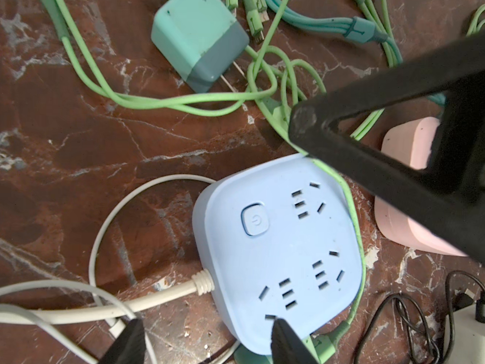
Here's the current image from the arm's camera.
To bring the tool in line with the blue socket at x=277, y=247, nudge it right.
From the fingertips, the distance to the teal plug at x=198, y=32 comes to 0.144 m.
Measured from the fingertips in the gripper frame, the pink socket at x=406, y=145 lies 0.159 m to the right, 0.032 m up and 0.126 m forward.
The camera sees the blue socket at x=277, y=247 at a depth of 0.141 m.
